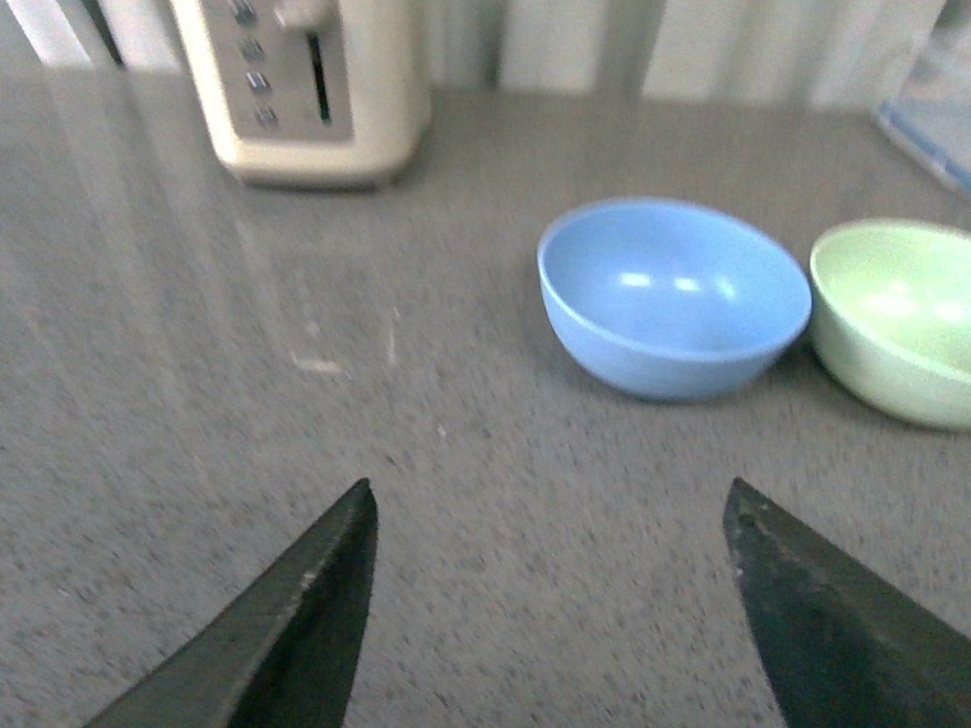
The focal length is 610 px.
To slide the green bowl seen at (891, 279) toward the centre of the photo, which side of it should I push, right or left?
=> Right
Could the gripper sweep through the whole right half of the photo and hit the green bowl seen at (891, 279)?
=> Yes
